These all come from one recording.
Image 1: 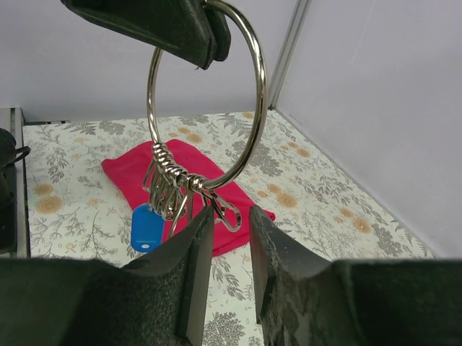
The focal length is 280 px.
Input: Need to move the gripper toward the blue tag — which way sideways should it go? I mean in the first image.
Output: left
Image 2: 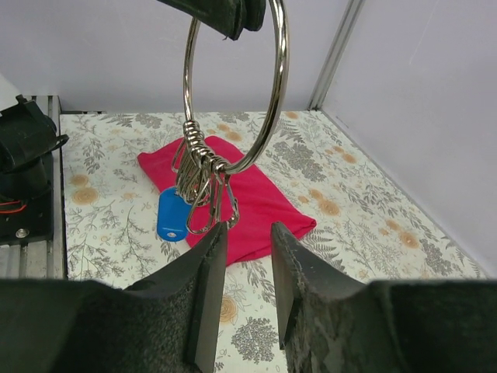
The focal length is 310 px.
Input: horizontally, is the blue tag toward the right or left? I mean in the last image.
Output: left
